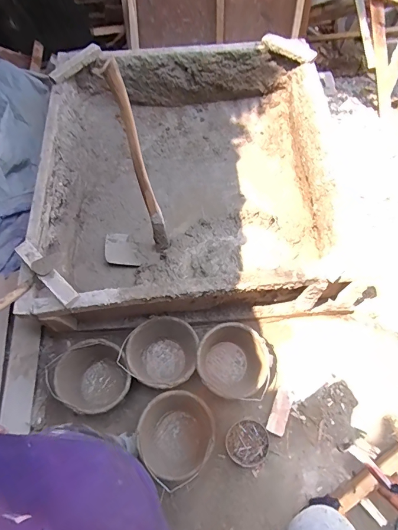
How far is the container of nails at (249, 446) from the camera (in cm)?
120.3
